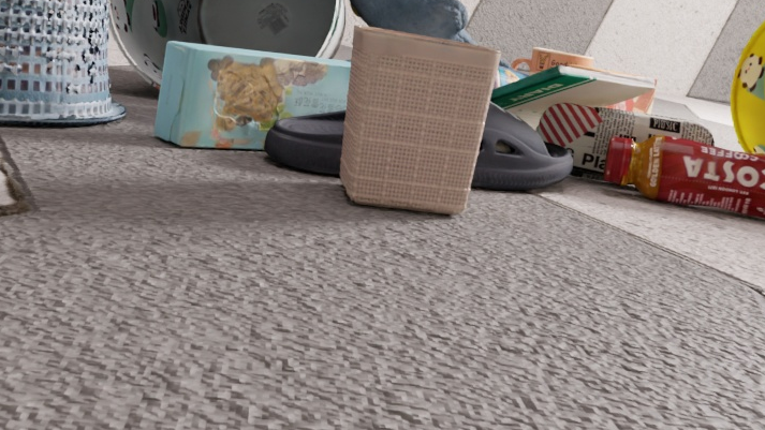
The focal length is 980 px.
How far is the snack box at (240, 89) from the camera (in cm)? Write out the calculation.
Edge pixels: (159, 89), (344, 110)
Real size ~ 14.9 cm
Size in pixels = sqrt((344 - 159)**2 + (110 - 89)**2) = 186 px
Distance = focal length * real size / size in pixels = 980 * 14.9 / 186 = 78.5 cm
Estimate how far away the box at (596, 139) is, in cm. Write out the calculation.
Edge pixels: (537, 129), (713, 144)
Real size ~ 16.1 cm
Size in pixels = sqrt((713 - 537)**2 + (144 - 129)**2) = 177 px
Distance = focal length * real size / size in pixels = 980 * 16.1 / 177 = 89.1 cm
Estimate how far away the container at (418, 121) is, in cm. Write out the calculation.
Edge pixels: (426, 36), (396, 209)
Real size ~ 11.7 cm
Size in pixels = sqrt((426 - 396)**2 + (209 - 36)**2) = 176 px
Distance = focal length * real size / size in pixels = 980 * 11.7 / 176 = 65.1 cm
